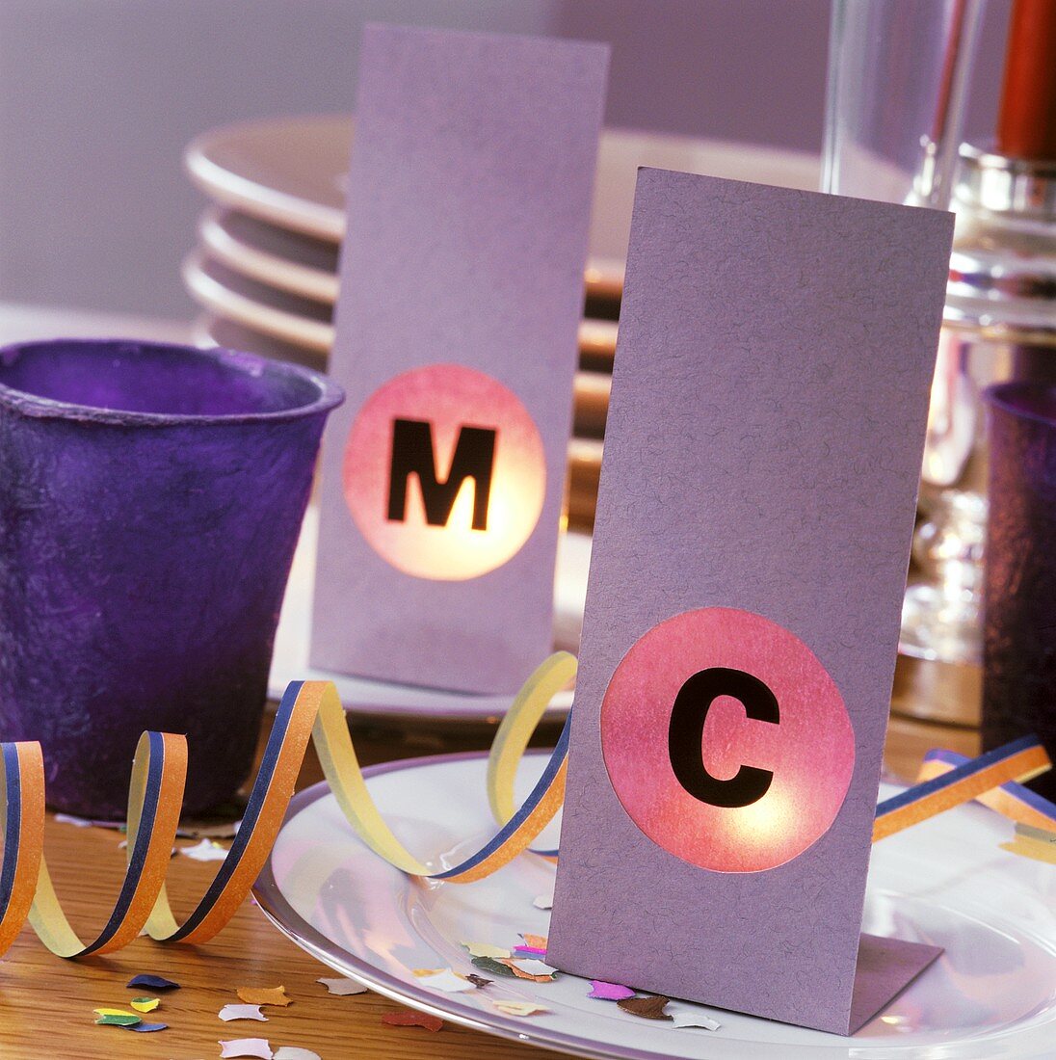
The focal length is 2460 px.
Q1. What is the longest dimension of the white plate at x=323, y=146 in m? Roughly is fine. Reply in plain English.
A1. Tip to tip, the white plate at x=323, y=146 measures about 0.25 metres.

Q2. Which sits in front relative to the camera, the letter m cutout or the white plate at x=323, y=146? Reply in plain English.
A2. The nearer to the camera, of the letter m cutout and the white plate at x=323, y=146, is the letter m cutout.

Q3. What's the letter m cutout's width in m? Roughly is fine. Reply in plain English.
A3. The span of the letter m cutout from edge to edge is 0.03 metres.

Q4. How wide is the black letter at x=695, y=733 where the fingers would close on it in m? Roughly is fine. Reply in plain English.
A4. Measured across, the black letter at x=695, y=733 comes to 0.03 metres.

